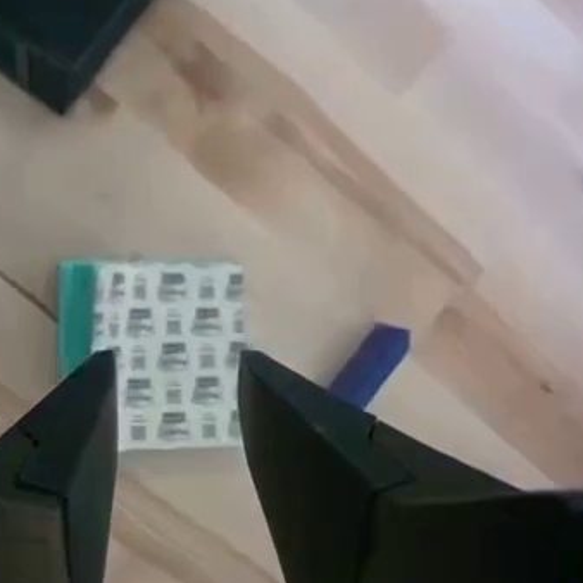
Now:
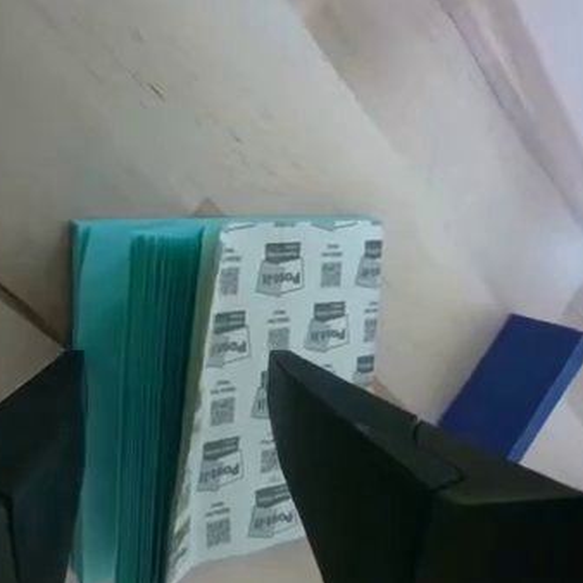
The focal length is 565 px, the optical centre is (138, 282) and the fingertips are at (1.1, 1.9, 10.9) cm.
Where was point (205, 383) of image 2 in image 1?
[126, 346]
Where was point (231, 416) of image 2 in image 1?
[144, 366]
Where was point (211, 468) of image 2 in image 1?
[133, 394]
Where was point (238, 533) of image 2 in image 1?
[151, 436]
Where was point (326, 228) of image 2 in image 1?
[202, 266]
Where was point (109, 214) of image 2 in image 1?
[83, 259]
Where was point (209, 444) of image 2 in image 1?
[131, 380]
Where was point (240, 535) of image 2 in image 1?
[152, 437]
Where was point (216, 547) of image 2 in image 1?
[137, 441]
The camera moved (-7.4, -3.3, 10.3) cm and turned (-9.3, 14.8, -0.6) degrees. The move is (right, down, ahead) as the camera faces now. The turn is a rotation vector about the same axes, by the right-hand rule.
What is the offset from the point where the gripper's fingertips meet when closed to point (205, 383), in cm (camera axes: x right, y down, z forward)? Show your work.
Same point in image 1: (126, 346)
Lens distortion: small
Corrected for the turn = (126, 346) rotated by (9.3, -14.8, 0.6) degrees = (-24, 253)
Disparity in x = -24 − 205 = -229 px
Pixels from centre = -24 − 138 = -162 px
Depth = (focal length × move right − pixels from centre × move ahead) / disparity = (565 × (-7.4) − (-162) × 10.3) / (-229) = (-4181 − (-1668.6)) / (-229) = -2512.4 / (-229) = 11.0 cm
Right of the camera = (x − centre x) × depth / focal length = (205 − 138) × 11.0 / 565 = 1.3 cm
Down from the camera = (y − centre y) × depth / focal length = (383 − 282) × 11.0 / 565 = 2.0 cm
Offset = (right, down, depth) − fingertips = (1.3, 2.0, 11.0) − (1.1, 1.9, 10.9) = (0.2, 0.1, 0.1) cm
Between the fingers? yes
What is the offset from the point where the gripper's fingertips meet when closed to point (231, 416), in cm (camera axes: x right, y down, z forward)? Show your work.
Same point in image 1: (144, 366)
Lens distortion: small
Corrected for the turn = (144, 366) rotated by (9.3, -14.8, 0.6) degrees = (-5, 274)
Disparity in x = -5 − 231 = -236 px
Pixels from centre = -5 − 138 = -143 px
Depth = (focal length × move right − pixels from centre × move ahead) / disparity = (565 × (-7.4) − (-143) × 10.3) / (-236) = (-4181 − (-1472.9)) / (-236) = -2708.1 / (-236) = 11.5 cm
Right of the camera = (x − centre x) × depth / focal length = (231 − 138) × 11.5 / 565 = 1.9 cm
Down from the camera = (y − centre y) × depth / focal length = (416 − 282) × 11.5 / 565 = 2.7 cm
Offset = (right, down, depth) − fingertips = (1.9, 2.7, 11.5) − (1.1, 1.9, 10.9) = (0.8, 0.8, 0.6) cm
Between the fingers? maybe
